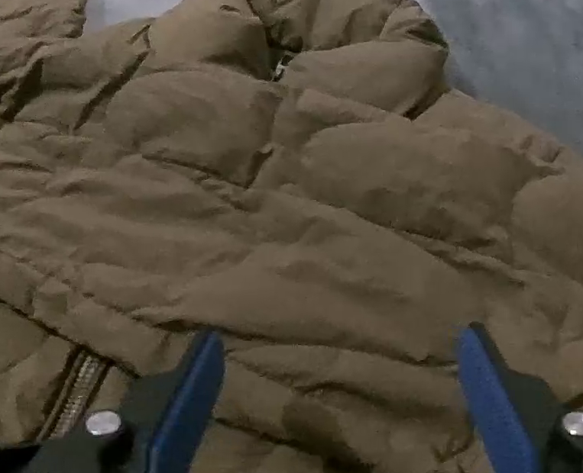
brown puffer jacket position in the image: (262, 195)
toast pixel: Toast not visible.
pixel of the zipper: (75, 386)
